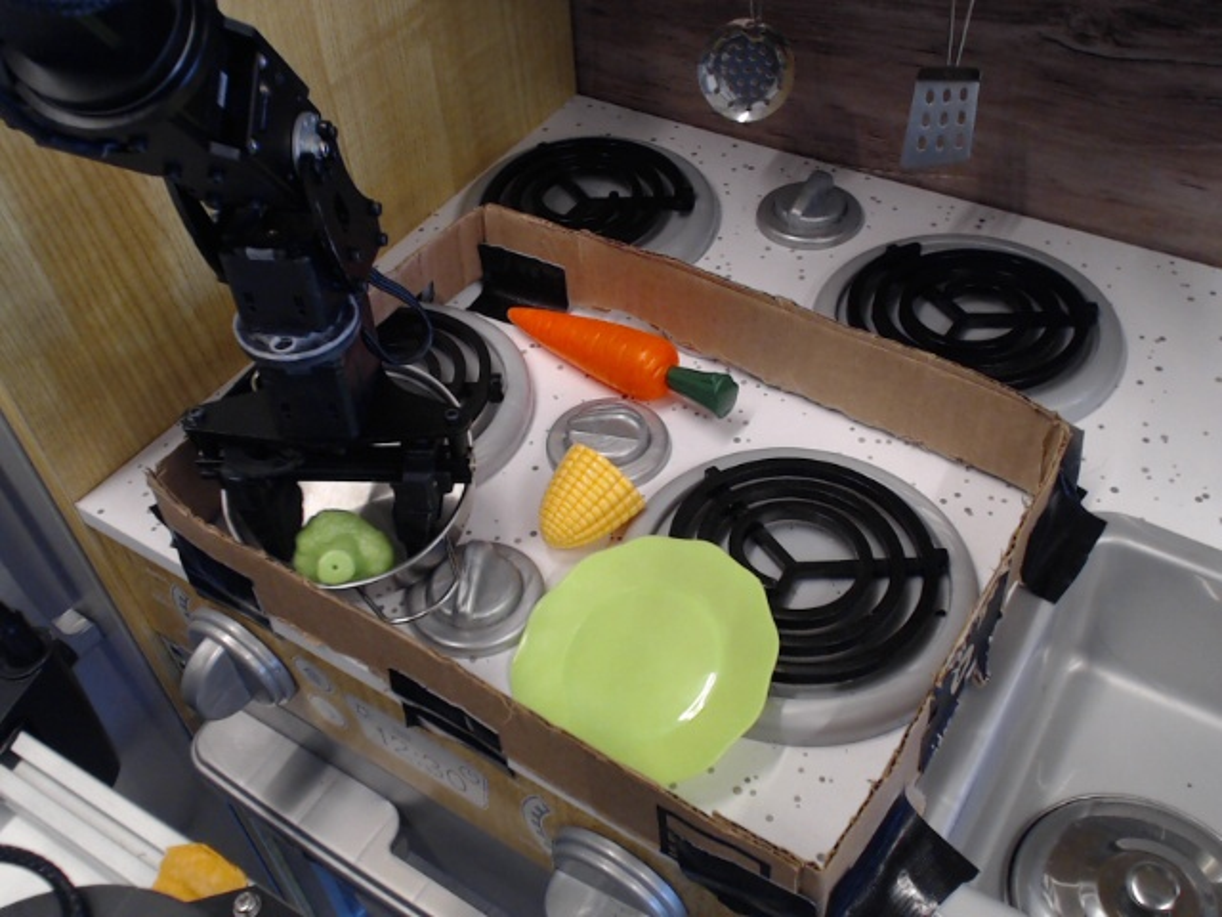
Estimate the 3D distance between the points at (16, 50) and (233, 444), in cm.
19.7
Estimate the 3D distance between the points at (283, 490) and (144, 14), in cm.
23.0
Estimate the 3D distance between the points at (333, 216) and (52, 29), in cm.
11.9
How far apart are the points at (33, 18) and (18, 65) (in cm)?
3.2
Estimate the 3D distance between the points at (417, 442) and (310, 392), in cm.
4.6
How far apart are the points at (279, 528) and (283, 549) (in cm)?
1.0
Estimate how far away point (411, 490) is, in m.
0.412
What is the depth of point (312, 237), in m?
0.350
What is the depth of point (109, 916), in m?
0.266
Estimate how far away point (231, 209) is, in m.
0.366
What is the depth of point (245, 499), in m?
0.421
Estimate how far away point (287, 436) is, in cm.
40.1
